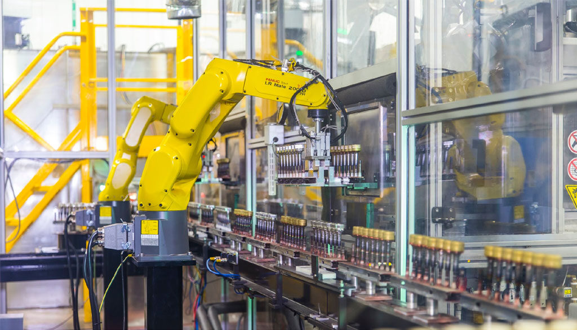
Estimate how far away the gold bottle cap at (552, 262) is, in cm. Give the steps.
Opposite edges: (542, 262), (562, 262)
Actual size ~ 6.2 cm
Size in pixels = 562 - 542 = 20 px
Focal length ~ 610 px
Distance from the camera = focal length * actual size / size in pixels = 610 * 6.2 / 20 = 189.1 cm
